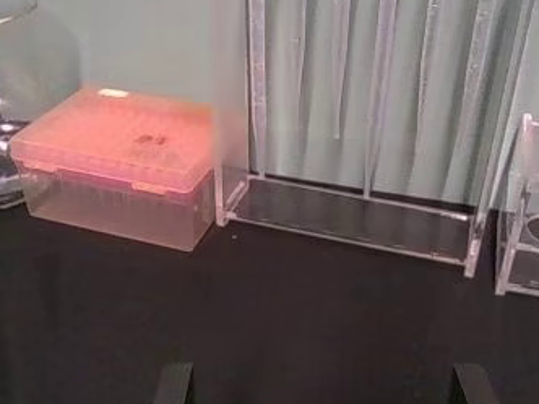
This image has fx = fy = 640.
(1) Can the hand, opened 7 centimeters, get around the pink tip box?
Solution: no
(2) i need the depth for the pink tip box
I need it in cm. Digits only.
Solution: 35.5
